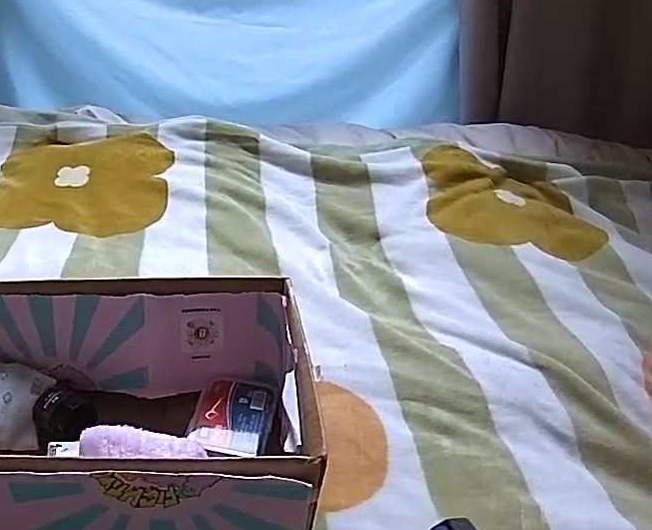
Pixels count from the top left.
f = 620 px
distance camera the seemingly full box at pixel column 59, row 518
0.264 m.
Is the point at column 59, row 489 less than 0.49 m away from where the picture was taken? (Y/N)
Y.
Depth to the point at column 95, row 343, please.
0.406 m.
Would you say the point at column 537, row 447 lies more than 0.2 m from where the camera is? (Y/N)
Y.
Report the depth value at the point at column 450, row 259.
0.656 m.
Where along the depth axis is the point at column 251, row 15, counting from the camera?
1.094 m.
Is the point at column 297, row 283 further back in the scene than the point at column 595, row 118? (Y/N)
N.
